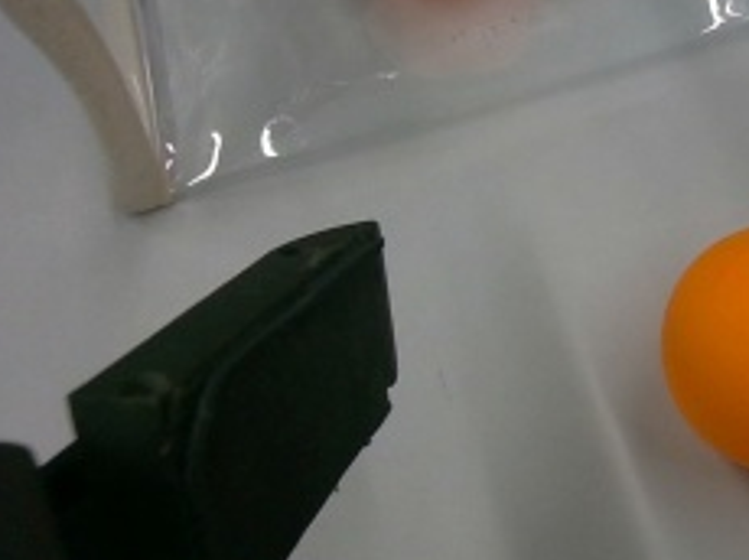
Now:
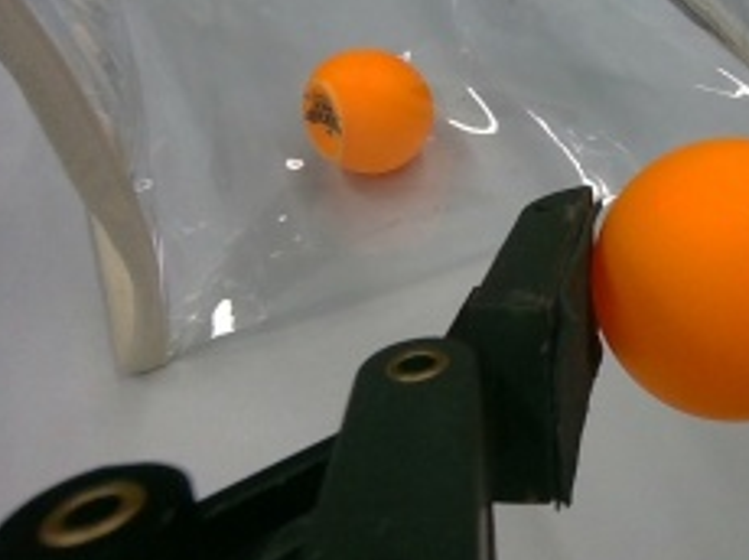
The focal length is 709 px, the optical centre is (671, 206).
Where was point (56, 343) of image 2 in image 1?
[45, 169]
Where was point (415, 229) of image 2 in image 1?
[483, 45]
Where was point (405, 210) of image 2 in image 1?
[471, 19]
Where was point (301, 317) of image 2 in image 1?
[334, 153]
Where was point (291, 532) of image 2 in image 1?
on the gripper
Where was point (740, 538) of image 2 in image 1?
out of view
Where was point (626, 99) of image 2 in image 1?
out of view
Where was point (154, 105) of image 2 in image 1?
out of view
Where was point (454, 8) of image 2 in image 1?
out of view
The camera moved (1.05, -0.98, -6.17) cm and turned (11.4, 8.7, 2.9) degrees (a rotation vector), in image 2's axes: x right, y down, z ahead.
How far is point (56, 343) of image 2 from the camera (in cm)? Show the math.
Same point in image 1: (45, 169)
Lens distortion: small
With the camera's turn undone = (45, 169) rotated by (-11.4, -8.7, -2.9) degrees = (-188, 358)
Disparity in x = -188 - 56 = -244 px
Pixels from centre = -188 - 671 = -859 px
Depth = (focal length · move right - pixels from centre · move ahead) / disparity = (709 · 1.05 - (-859) · (-6.17)) / (-244) = (744.45 - 5300.03) / (-244) = -4555.58 / (-244) = 18.7 cm
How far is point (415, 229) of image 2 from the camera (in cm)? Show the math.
Same point in image 1: (483, 45)
Lens distortion: small
With the camera's turn undone = (483, 45) rotated by (-11.4, -8.7, -2.9) degrees = (363, 197)
Disparity in x = 363 - 415 = -52 px
Pixels from centre = 363 - 671 = -308 px
Depth = (focal length · move right - pixels from centre · move ahead) / disparity = (709 · 1.05 - (-308) · (-6.17)) / (-52) = (744.45 - 1900.36) / (-52) = -1155.91 / (-52) = 22.2 cm
